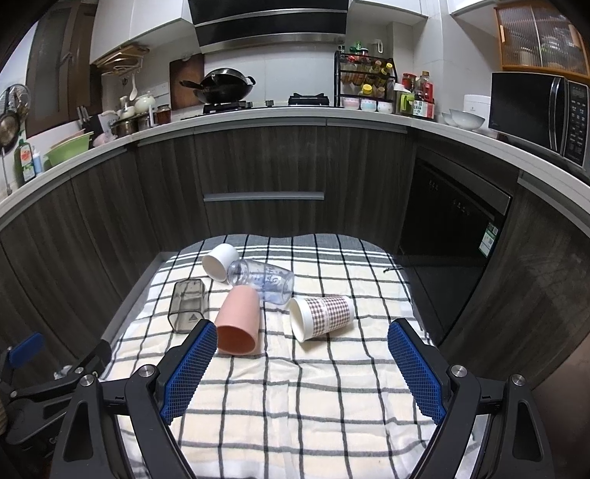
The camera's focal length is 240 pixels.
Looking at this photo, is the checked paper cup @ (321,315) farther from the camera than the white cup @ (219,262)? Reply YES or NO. NO
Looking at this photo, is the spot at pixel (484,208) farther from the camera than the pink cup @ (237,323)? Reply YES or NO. YES
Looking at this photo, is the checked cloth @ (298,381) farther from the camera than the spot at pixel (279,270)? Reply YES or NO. NO
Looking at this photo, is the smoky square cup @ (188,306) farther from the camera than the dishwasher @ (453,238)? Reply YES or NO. NO
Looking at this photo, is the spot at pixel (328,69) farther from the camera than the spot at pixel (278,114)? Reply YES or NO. YES
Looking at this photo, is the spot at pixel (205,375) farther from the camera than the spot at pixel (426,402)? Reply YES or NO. YES
